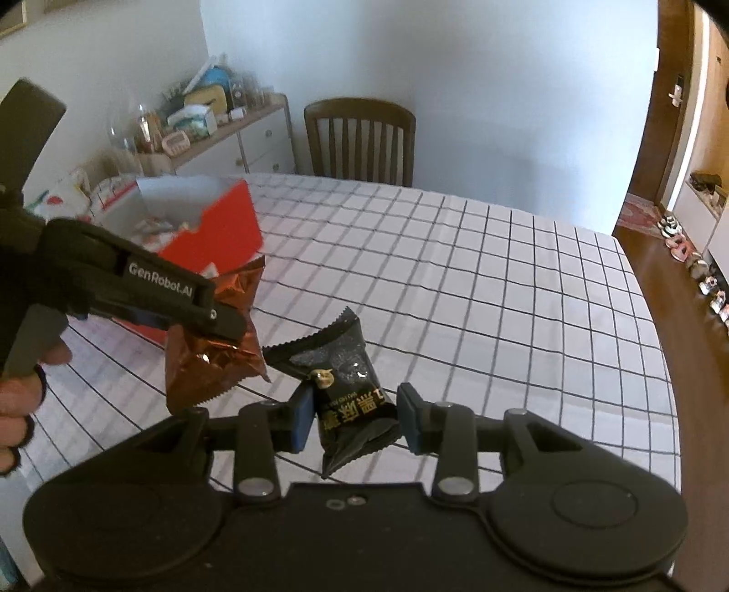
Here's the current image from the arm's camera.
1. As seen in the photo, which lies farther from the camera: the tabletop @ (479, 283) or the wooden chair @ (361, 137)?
It's the wooden chair.
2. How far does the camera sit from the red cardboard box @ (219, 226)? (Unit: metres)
Estimated at 0.367 metres.
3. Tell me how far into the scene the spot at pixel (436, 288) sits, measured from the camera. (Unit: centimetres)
It's 38.0 centimetres away.
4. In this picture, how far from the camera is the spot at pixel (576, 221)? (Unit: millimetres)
About 1012 millimetres from the camera.
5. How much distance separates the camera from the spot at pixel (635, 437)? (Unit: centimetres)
The depth is 22.6 centimetres.
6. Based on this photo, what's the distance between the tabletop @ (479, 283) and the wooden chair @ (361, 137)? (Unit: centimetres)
Looks like 90.5 centimetres.
